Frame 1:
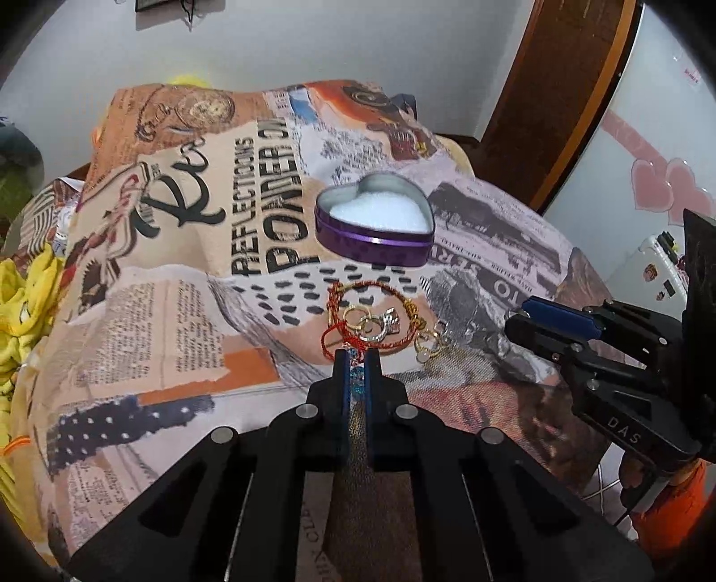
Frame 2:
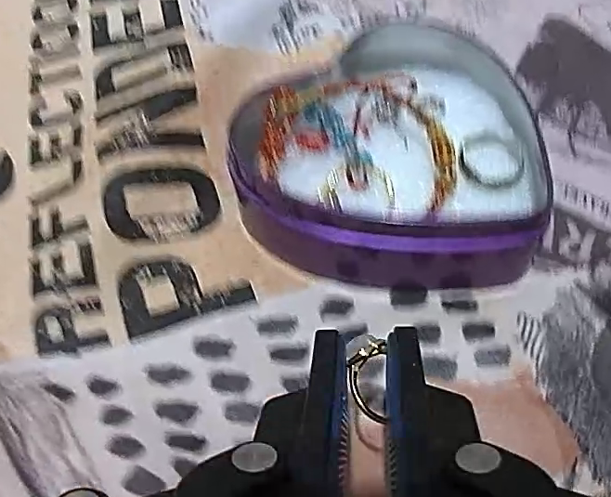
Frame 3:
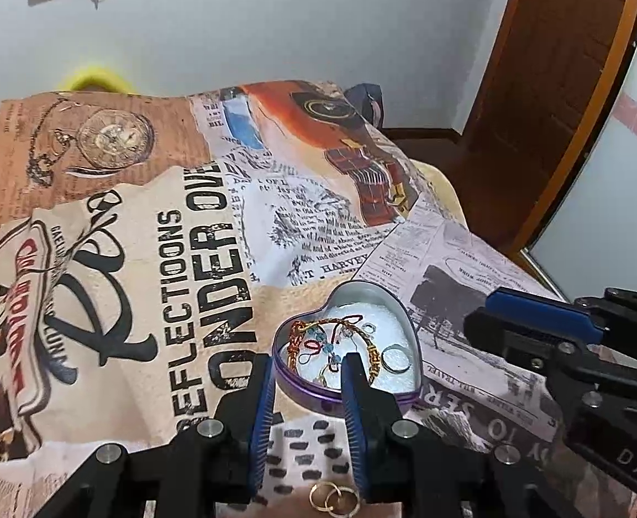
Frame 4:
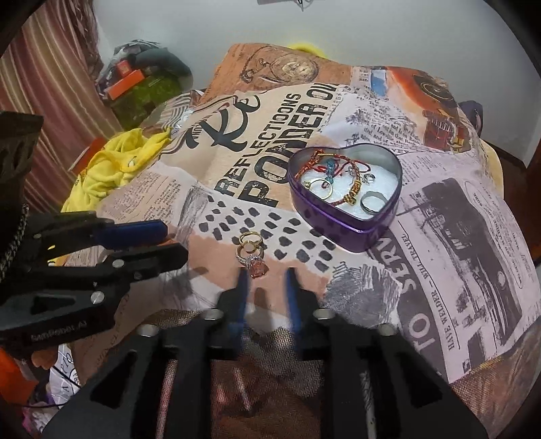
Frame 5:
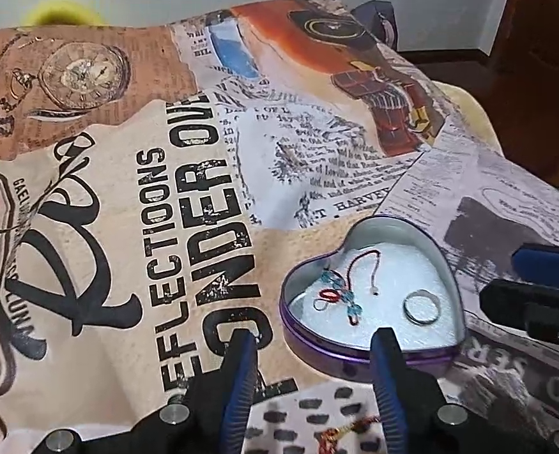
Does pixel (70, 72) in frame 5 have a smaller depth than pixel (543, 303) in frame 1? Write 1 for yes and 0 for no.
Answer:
0
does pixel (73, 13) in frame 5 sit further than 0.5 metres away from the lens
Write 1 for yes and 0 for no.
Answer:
1
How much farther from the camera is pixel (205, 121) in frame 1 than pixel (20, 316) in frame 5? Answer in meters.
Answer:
0.204
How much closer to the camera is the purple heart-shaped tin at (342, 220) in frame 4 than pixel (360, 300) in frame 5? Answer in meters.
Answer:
0.080
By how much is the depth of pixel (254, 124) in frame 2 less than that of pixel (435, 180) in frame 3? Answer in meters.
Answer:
0.377
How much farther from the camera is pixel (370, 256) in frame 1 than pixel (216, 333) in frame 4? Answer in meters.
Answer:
0.145
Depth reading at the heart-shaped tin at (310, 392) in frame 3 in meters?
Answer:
0.197
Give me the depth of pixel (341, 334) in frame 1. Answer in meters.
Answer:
0.175
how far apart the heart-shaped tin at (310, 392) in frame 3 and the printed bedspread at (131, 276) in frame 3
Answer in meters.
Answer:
0.174
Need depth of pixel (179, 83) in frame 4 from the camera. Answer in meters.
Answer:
1.368
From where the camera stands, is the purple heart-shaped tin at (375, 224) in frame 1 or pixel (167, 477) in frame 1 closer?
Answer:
pixel (167, 477) in frame 1
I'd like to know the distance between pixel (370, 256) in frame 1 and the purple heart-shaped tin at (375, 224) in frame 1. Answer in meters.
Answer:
0.027
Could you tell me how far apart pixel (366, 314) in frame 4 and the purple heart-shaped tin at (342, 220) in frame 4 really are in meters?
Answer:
0.065
